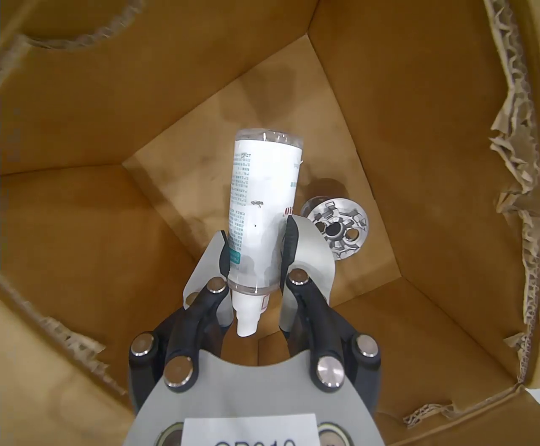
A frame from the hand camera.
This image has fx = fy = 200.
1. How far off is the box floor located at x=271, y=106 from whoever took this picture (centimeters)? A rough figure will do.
19 centimeters
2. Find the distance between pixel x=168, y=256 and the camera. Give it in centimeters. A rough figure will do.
22 centimeters
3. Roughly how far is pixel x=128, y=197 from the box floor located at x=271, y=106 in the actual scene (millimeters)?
167 millimeters
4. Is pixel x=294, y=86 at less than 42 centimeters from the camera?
Yes
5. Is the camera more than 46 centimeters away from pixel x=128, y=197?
No
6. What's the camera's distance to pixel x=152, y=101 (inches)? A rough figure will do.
6 inches
